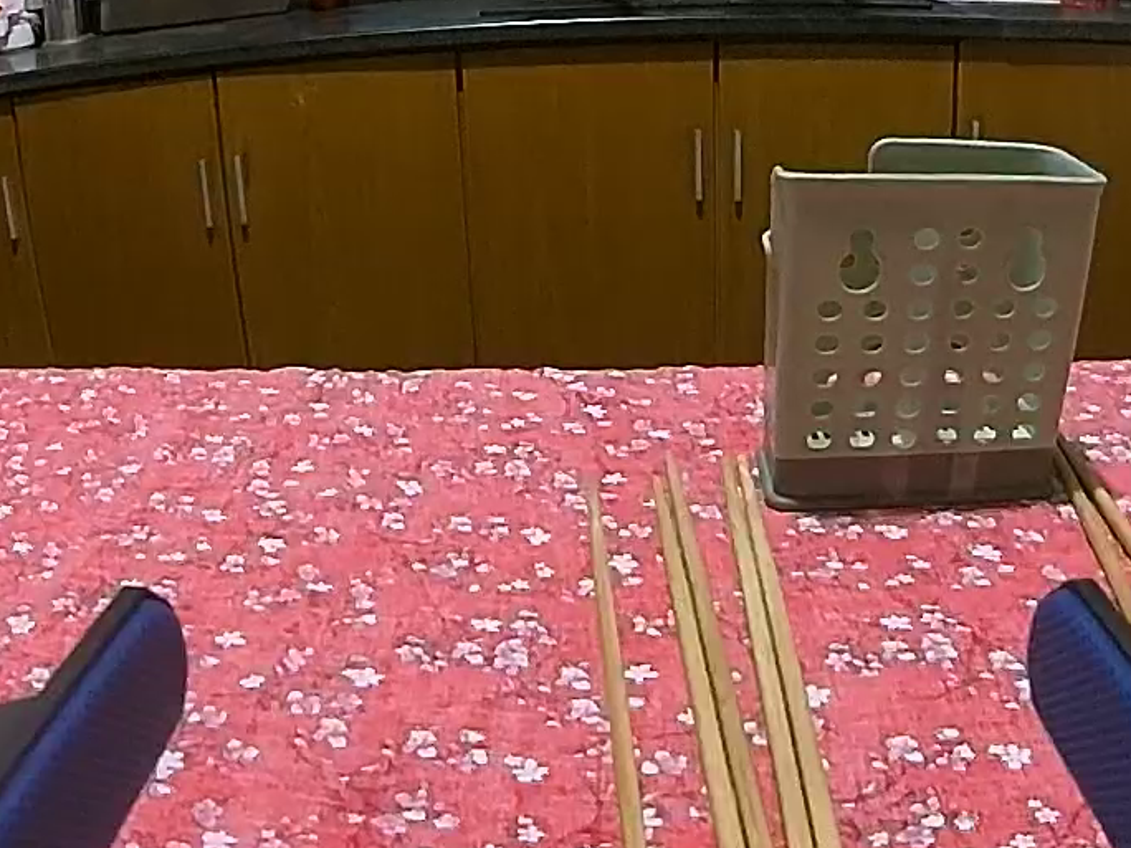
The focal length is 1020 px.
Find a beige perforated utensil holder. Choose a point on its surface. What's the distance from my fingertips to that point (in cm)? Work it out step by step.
Where the fingertips would meet: at (610, 579), depth ≈ 13.1 cm
Beige perforated utensil holder: at (925, 329), depth ≈ 39.4 cm
Ahead = object depth - fingertip depth = 39.4 - 13.1 = 26.3 cm
Right of the fingertips ≈ 12.6 cm
Down from the fingertips ≈ -2.9 cm
Distance = √(ahead² + right² + down²) = √(26.3² + 12.6² + (-2.9)²) = 29.3 cm
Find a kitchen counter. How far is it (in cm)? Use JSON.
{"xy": [453, 23], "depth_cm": 148.5}
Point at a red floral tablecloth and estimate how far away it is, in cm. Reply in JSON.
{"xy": [321, 561], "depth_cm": 39.1}
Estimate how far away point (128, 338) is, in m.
1.601
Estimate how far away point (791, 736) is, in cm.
29.0
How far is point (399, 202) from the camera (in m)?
1.544
